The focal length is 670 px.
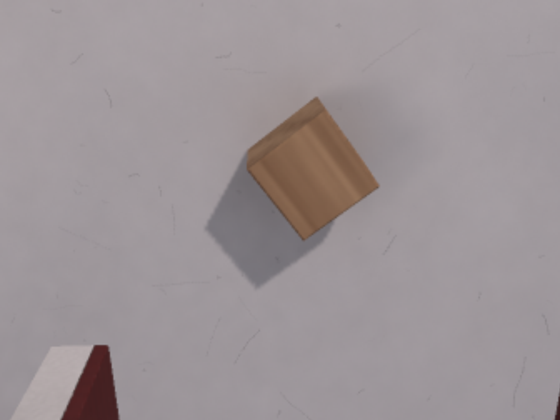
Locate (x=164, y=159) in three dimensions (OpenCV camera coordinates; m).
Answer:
(-0.045, -0.019, 0.259)

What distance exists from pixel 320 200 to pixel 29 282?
12.8 centimetres

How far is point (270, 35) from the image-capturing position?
0.25m

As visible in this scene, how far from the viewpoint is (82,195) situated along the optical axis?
0.860 ft

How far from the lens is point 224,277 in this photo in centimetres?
27.5

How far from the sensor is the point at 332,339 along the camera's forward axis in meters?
0.29

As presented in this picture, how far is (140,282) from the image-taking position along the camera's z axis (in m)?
0.27

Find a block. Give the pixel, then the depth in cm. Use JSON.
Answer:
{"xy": [310, 169], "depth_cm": 22.9}

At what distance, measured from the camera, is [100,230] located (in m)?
0.27

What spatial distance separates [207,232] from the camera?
0.27 m

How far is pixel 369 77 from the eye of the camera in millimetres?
254

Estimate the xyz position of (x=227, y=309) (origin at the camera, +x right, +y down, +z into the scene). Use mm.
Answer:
(-23, 42, 279)
